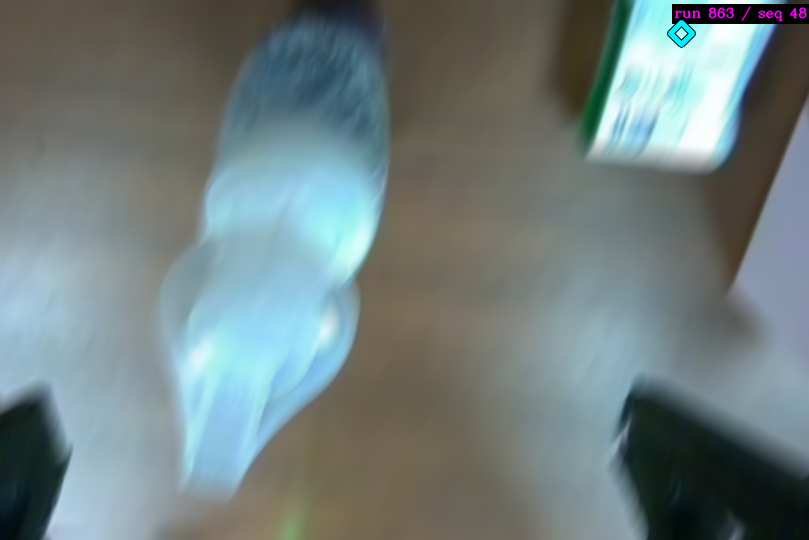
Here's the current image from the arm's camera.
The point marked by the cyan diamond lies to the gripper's right.
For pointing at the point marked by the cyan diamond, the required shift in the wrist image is up.
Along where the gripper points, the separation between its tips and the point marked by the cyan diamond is 13.9 centimeters.
